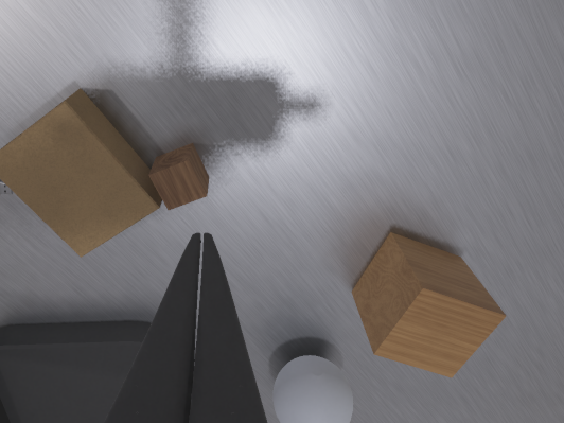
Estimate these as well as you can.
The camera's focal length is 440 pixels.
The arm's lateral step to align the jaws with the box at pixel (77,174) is 7 centimetres left.
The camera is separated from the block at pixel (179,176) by 23 centimetres.
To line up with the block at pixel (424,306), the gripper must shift right.
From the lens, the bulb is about 28 centimetres away.
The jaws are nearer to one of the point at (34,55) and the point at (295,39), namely the point at (295,39).
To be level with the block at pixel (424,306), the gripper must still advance 3 centimetres.
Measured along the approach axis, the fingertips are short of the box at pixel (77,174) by 8 centimetres.
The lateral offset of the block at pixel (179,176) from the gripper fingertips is 2 centimetres left.
